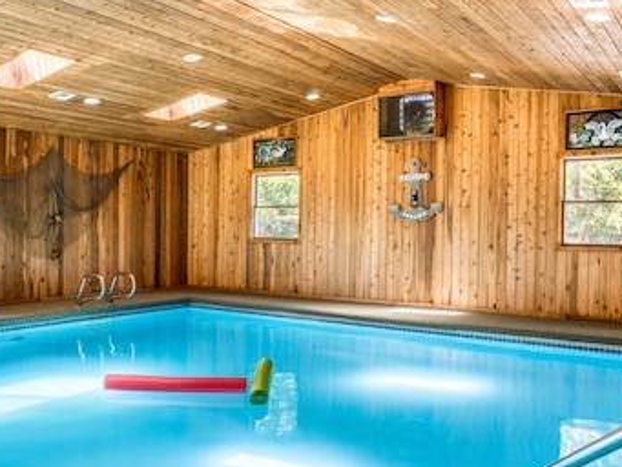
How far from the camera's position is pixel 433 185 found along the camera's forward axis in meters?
9.06

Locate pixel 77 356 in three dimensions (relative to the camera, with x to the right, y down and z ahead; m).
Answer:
(-2.22, 1.17, 6.84)

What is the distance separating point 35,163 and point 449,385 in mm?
6239

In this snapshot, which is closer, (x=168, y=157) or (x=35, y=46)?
(x=35, y=46)

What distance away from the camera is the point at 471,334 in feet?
24.6

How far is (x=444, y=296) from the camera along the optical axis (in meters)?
9.00

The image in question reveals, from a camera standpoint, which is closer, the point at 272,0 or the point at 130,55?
the point at 272,0

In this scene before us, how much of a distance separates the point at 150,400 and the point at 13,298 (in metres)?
4.58

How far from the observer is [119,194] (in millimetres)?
10433

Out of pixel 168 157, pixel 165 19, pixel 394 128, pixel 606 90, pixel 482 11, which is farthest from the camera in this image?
pixel 168 157

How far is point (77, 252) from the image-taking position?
9861mm

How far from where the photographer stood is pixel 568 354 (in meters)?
6.87

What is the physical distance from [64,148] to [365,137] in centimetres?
406

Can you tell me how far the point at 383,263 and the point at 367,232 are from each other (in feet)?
1.57

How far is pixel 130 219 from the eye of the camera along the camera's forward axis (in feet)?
34.8

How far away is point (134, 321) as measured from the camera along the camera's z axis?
8.86 meters

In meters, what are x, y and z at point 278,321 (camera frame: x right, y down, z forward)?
(-0.40, 1.10, 8.85)

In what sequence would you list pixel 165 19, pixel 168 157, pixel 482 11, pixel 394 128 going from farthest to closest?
pixel 168 157 > pixel 394 128 > pixel 165 19 > pixel 482 11

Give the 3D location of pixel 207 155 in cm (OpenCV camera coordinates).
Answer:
(-163, -122, 1125)

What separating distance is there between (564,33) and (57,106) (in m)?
5.69

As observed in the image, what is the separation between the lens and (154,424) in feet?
15.6

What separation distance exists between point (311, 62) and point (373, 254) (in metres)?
2.97

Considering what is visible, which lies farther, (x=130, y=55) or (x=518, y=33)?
(x=130, y=55)
